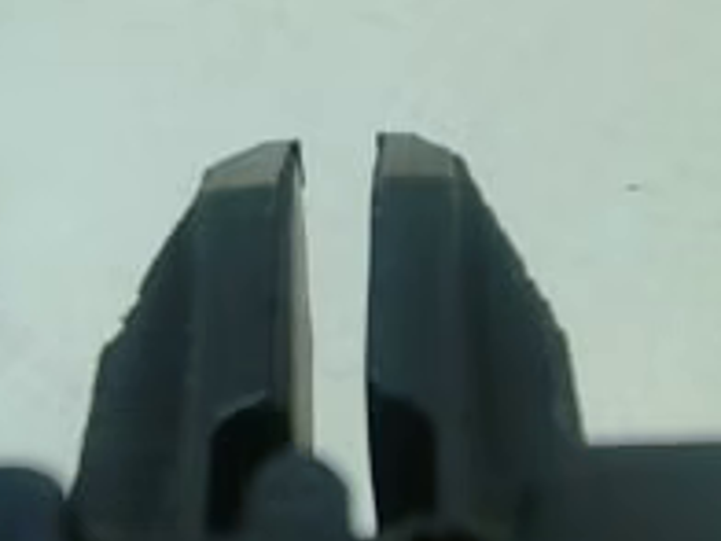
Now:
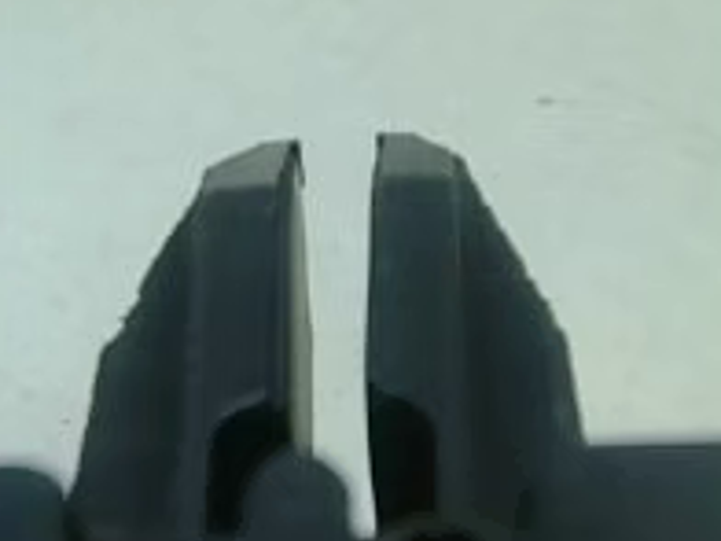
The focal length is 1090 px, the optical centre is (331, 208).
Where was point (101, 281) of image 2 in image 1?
hidden
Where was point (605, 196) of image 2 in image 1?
[692, 284]
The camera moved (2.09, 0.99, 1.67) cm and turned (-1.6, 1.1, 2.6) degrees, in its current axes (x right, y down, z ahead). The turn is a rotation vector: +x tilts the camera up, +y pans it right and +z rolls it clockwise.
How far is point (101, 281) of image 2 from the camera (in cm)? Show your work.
Same point in image 1: hidden, so can't triangulate
Estimated depth: about 21.5 cm
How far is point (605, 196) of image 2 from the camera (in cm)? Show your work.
Same point in image 1: (692, 284)
Lens distortion: small
Corrected for the turn = (692, 284) rotated by (1.6, -1.1, -2.6) degrees = (671, 237)
Disparity in x = 671 - 605 = 66 px
Pixels from centre = 671 - 331 = 340 px
Depth = (focal length * move right - pixels from centre * move ahead) / disparity = (1090 * 2.09 - 340 * 1.67) / 66 = (2278.1 - 567.8) / 66 = 1710.3 / 66 = 25.9 cm
